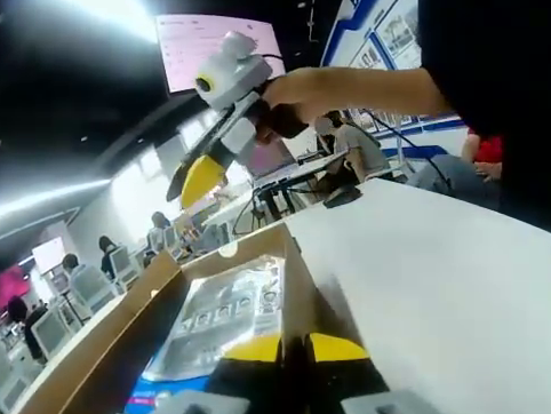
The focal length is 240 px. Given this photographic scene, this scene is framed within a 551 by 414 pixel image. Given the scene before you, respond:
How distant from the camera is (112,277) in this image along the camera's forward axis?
2.704m

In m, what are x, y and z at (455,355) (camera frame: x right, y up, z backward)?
(0.117, -0.093, -0.101)

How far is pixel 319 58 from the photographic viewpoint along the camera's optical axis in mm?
3816

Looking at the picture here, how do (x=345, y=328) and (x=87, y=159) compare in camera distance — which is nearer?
(x=345, y=328)

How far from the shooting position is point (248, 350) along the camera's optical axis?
0.081 meters

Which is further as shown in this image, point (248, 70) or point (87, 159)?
point (87, 159)

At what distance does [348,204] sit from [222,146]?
43.1 centimetres

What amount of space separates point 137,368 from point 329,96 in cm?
33.6

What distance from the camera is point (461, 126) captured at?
4.845 feet

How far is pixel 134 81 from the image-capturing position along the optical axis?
94.66 inches

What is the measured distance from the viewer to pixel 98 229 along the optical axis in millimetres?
3942

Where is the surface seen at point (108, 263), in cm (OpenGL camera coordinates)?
(-236.3, -71.6, -271.1)

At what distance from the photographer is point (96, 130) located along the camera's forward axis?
270.2 cm

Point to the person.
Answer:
(525, 56)

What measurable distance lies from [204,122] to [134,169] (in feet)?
5.294

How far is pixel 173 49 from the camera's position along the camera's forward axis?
24.21 inches

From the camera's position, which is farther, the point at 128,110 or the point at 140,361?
the point at 128,110

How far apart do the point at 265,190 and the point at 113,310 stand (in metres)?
0.579
